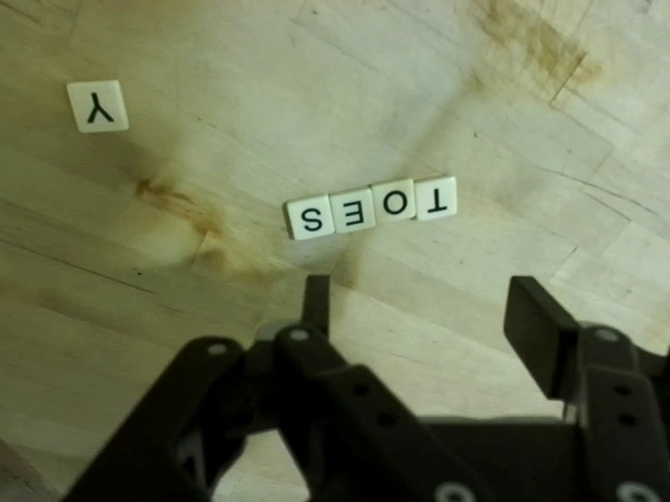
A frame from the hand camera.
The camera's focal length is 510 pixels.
Measure the spot at (x=350, y=63) to the spot at (x=40, y=153), straight line. Measure in inches. Roughly is fine. Leave out the unit.
Answer:
5
Let me know whether the spot at (x=40, y=153) is farther from the camera than 10 inches.
Answer:
no
What's the depth to the spot at (x=190, y=452)? Measure in inches. Roughly is fine. Leave out the unit.
Answer:
4
From the camera's point of view, is the spot at (x=179, y=102) more than 3.2 inches away?
Answer:
yes
What's the z-distance of the spot at (x=15, y=252) from the camera? Measure in inches. Roughly is fine. Leave out the unit.
Answer:
9
What's the depth to the spot at (x=256, y=174)? Measure in inches. Roughly is fine. Leave out the unit.
Answer:
9
Camera distance of the spot at (x=186, y=189)? Measure in inches. Roughly is fine. Leave out the unit.
Answer:
9
